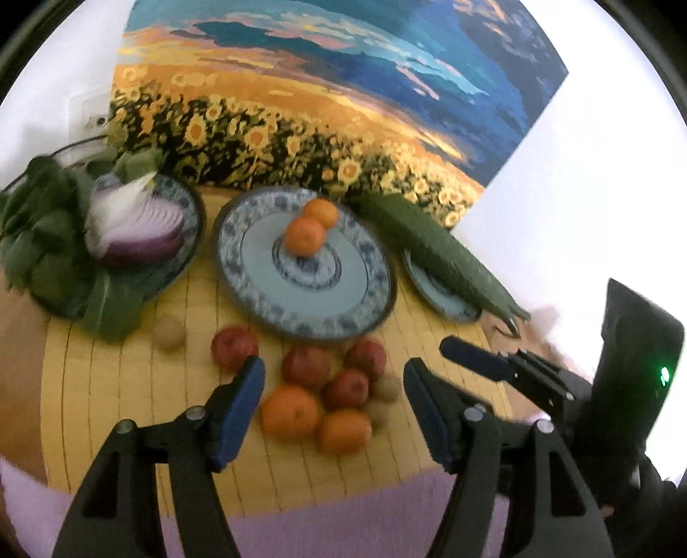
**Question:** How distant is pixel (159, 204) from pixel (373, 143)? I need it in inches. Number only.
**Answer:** 8.8

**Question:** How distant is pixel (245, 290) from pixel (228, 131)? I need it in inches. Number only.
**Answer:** 6.3

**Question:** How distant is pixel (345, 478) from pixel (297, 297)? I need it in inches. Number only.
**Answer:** 5.7

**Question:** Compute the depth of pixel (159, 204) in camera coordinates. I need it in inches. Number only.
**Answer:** 5.8

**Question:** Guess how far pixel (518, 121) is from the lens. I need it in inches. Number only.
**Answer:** 9.3

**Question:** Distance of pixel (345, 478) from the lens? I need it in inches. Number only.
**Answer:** 5.9

